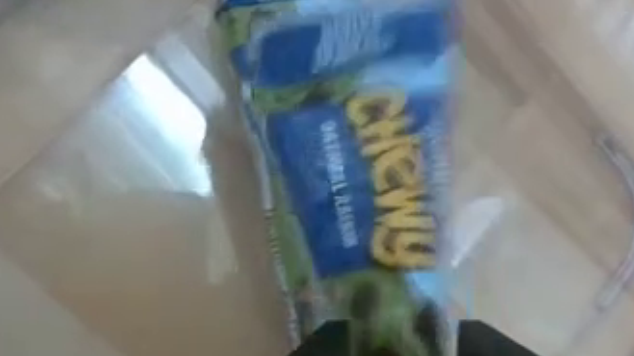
> Of the two, pixel (546, 333) and pixel (26, 268), which is closest to the camera?
Pixel (26, 268) sits closer.
> i need the depth for pixel (29, 243)
It's 149 mm away.
> What's the depth of pixel (280, 74) in this frame?
Somewhere near 138 mm.
> what's the real distance pixel (216, 201) to pixel (546, 333)
Roughly 107 mm.
> How far off is pixel (168, 102) from whoever took this picture?
It's 161 mm away.
